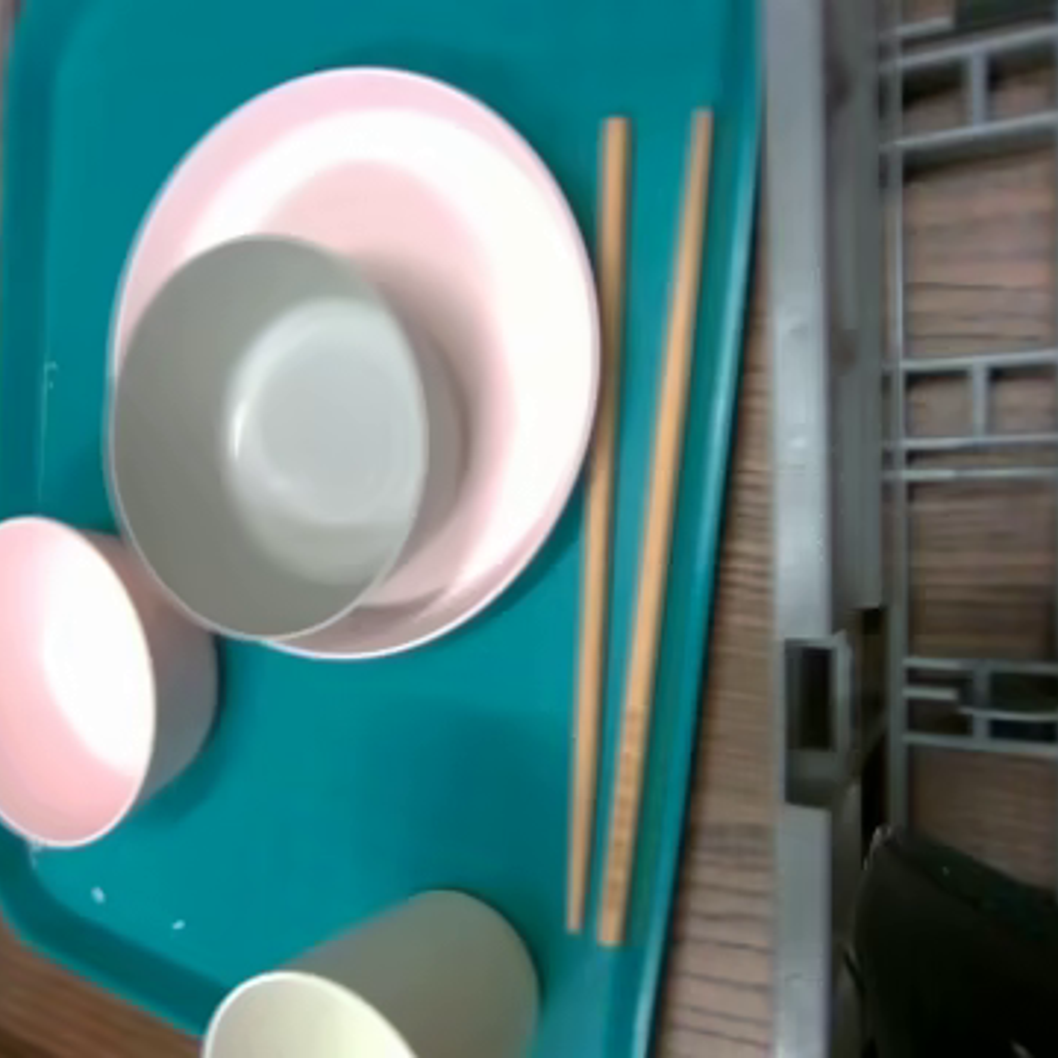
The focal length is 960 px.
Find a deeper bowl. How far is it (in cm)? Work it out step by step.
Position in the image: (280, 415)
Opposite edges: (145, 560), (393, 313)
Apparent size = sqrt((393 - 145)^2 + (560 - 313)^2) = 350 px
Real size: about 11.3 cm
Depth = focal length * real size / apparent size = 960 * 11.3 / 350 = 31.0 cm
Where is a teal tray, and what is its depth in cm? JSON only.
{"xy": [371, 789], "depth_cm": 32.9}
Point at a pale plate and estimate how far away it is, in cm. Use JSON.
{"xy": [360, 163], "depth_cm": 30.5}
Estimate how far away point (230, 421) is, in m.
0.337
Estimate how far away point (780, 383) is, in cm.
16.3
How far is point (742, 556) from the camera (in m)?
0.265
